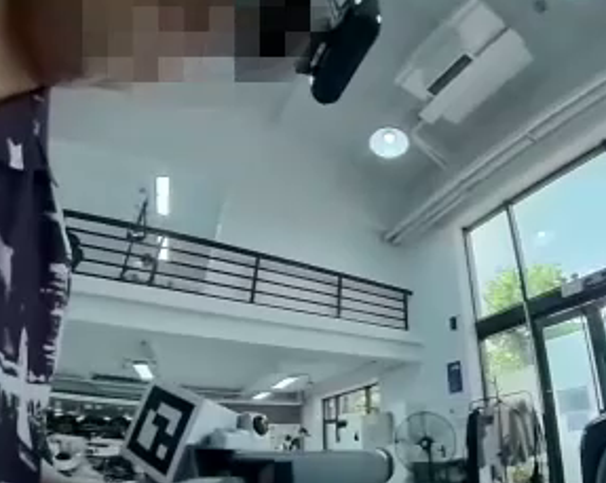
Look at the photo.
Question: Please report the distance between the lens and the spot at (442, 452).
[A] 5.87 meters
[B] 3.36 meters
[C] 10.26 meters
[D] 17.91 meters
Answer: [B] 3.36 meters

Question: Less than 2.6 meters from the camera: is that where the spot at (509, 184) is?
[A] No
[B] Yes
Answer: [A] No

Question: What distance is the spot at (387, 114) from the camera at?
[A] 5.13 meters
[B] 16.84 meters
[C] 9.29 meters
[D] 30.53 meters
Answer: [A] 5.13 meters

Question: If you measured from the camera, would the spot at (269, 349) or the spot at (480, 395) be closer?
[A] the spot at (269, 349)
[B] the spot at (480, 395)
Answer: [B] the spot at (480, 395)

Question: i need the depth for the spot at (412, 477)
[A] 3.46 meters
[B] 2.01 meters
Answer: [A] 3.46 meters

